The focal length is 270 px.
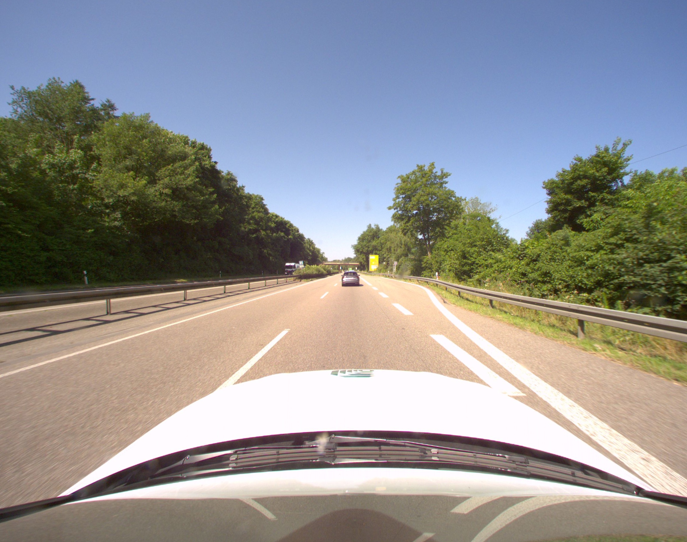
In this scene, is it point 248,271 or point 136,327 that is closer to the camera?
point 136,327

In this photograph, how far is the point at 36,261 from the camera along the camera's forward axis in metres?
19.6

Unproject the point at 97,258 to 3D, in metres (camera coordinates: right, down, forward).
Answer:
(-22.21, -1.09, 24.44)

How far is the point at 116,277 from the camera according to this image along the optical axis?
26.7 meters

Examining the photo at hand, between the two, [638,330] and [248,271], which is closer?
[638,330]

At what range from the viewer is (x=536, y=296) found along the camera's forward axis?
8.23 metres

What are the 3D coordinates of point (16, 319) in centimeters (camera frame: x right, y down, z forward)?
(-890, 130, 743)

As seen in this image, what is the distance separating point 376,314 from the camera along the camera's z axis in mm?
9051

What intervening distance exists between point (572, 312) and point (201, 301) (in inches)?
549

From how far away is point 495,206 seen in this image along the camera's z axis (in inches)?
2316

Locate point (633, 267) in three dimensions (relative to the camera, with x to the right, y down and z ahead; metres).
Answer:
(6.50, -0.08, 5.82)

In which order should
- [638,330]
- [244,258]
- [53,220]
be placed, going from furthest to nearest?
[244,258]
[53,220]
[638,330]

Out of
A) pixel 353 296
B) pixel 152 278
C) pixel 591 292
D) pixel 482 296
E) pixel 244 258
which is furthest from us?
pixel 244 258

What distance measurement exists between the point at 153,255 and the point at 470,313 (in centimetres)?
3634

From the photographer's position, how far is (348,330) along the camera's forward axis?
684 centimetres

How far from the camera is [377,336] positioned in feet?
20.1

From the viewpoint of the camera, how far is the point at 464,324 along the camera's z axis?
7307 mm

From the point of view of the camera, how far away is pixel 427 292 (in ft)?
55.6

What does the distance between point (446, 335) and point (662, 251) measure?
483 centimetres

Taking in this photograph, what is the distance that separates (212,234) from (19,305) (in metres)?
53.3

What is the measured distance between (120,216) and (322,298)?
30.6m

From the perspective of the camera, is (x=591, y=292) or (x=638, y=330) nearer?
(x=638, y=330)

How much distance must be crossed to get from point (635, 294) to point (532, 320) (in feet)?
7.24
